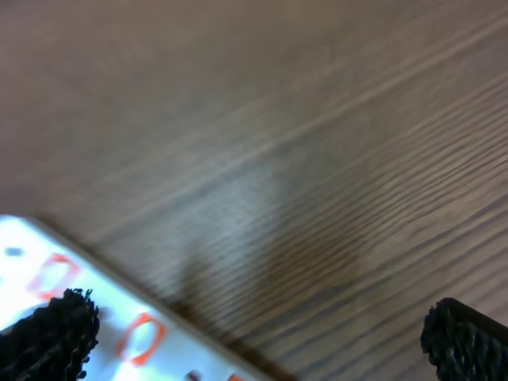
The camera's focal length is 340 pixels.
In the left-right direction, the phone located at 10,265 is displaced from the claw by 0.125 meters left.
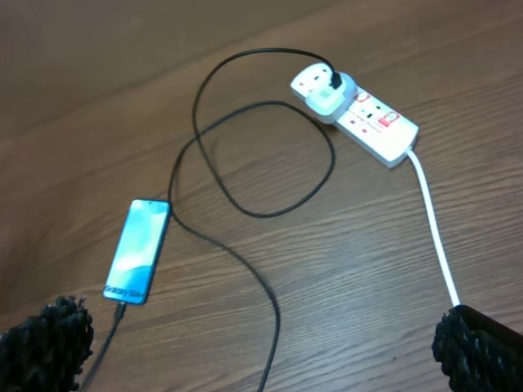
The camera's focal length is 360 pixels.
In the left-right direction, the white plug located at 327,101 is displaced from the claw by 0.074 meters right.
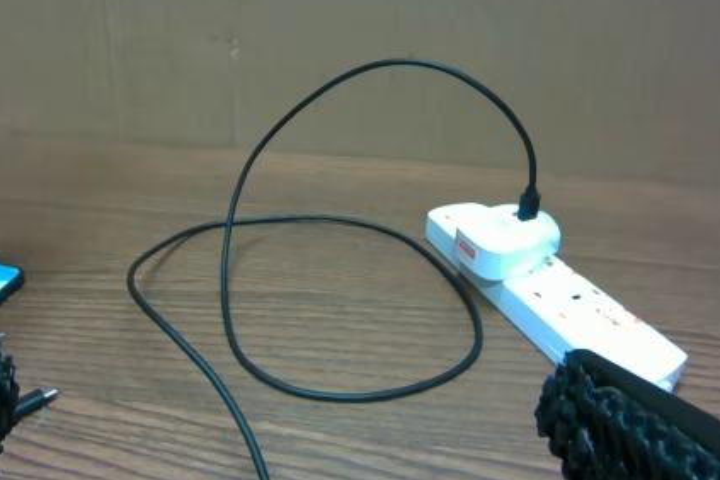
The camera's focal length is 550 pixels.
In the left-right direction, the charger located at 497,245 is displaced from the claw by 0.139 meters right.
